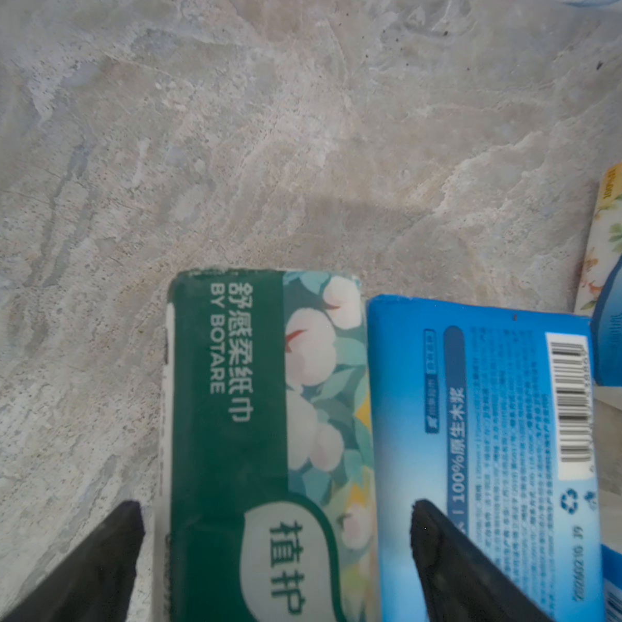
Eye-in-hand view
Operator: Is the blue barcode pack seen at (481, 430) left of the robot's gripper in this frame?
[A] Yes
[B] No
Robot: B
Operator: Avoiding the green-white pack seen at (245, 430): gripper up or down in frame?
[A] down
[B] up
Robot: A
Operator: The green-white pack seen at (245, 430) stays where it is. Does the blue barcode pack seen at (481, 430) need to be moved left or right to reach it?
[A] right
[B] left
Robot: B
